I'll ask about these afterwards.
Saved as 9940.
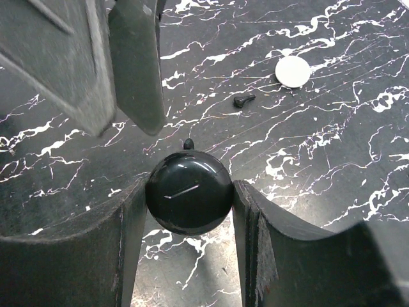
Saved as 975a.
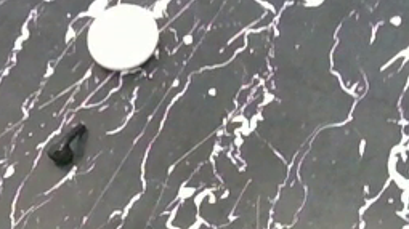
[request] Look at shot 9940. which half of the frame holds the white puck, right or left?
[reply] right
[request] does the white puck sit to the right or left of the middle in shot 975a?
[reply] left
